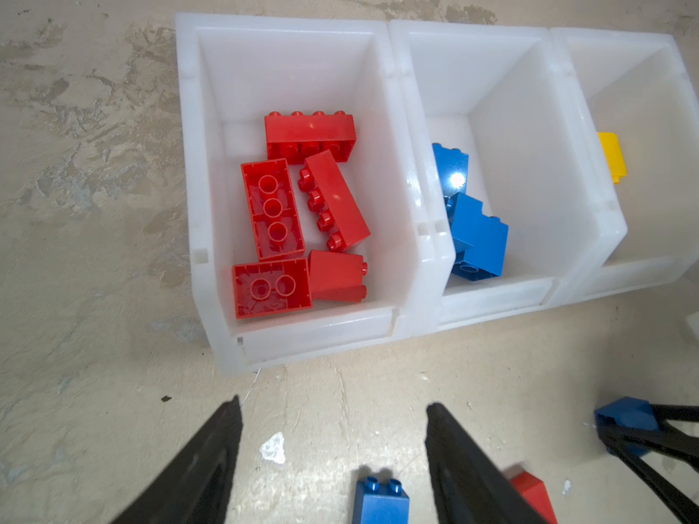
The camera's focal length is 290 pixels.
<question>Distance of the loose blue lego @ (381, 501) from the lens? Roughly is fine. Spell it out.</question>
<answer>Seven inches.</answer>
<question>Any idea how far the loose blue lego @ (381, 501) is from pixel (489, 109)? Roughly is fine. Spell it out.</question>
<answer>Eleven inches.</answer>
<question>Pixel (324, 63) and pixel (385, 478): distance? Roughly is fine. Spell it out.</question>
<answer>Ten inches.</answer>
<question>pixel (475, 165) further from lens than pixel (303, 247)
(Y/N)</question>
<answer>Y.</answer>
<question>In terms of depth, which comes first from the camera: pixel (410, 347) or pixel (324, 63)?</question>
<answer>Pixel (324, 63).</answer>
